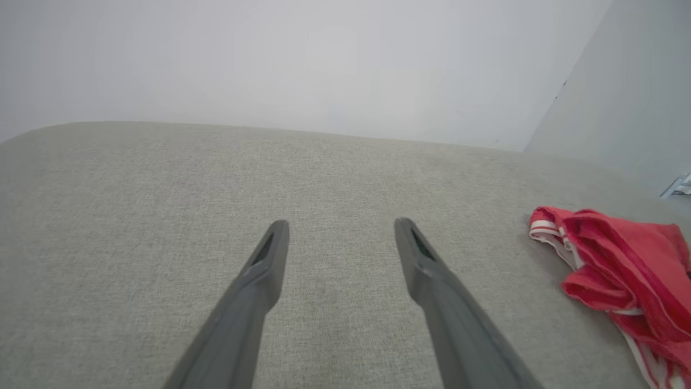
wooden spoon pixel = no wooden spoon in view
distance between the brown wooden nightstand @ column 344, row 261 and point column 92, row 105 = no brown wooden nightstand in view
